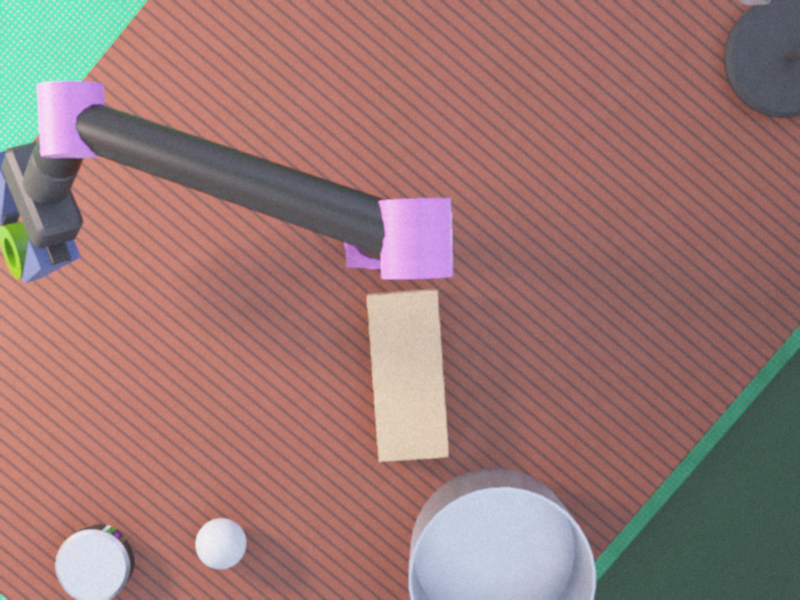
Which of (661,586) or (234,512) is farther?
(661,586)

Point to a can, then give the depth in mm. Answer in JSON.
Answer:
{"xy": [95, 562], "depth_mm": 1288}

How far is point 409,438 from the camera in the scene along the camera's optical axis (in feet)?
4.176

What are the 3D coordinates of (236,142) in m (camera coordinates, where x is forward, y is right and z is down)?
(1.295, -0.187, -0.181)

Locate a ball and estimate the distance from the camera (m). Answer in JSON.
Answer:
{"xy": [221, 543], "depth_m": 1.265}

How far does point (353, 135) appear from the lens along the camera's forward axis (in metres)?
1.294

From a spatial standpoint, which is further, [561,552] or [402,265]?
[561,552]

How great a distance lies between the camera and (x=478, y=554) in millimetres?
1318

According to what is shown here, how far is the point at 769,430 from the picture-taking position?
1.800m

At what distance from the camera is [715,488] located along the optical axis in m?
1.818

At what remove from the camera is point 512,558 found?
1.318m

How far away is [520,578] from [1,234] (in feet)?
2.278

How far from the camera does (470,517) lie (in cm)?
131.5

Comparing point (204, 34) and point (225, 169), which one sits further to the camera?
point (204, 34)

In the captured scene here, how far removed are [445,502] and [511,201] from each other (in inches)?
13.77

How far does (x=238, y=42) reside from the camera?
1288 millimetres

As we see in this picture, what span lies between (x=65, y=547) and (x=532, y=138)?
70.8cm

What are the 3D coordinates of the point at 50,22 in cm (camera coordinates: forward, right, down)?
(191.7, -59.3, -47.1)

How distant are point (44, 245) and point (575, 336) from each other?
1.975ft
